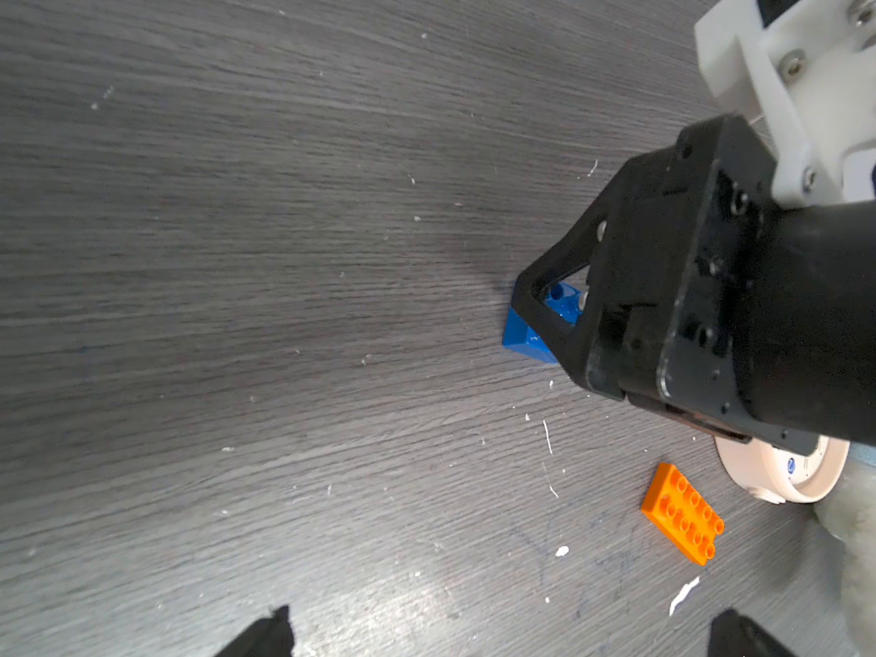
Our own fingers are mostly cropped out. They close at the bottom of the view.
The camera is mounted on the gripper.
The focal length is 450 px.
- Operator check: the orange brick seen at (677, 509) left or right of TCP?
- My answer: right.
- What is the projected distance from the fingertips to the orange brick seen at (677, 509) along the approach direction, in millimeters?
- About 148 millimeters.
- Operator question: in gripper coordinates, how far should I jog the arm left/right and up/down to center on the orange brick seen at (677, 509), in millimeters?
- Shift 111 millimeters right and 93 millimeters down.
